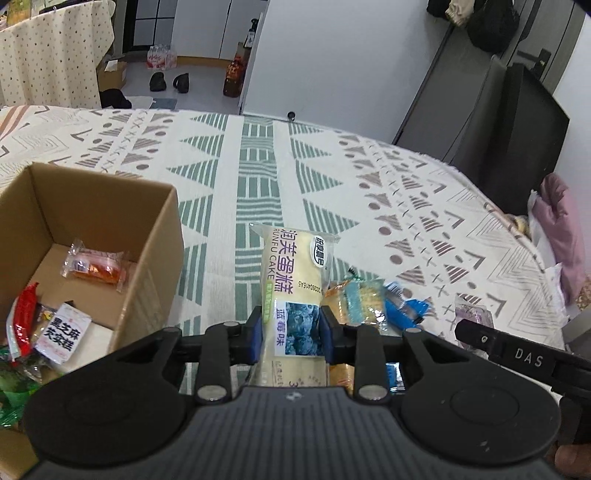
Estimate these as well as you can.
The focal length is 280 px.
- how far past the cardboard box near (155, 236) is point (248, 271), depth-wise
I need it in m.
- 0.122 metres
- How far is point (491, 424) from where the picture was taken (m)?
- 0.039 metres
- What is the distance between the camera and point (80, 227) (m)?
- 0.192 metres
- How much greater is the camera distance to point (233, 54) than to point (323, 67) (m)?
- 0.823 metres
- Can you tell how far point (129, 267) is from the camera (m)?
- 0.218 metres
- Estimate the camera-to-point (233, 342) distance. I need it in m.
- 0.098 metres
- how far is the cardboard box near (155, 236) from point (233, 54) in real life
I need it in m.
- 2.602 metres
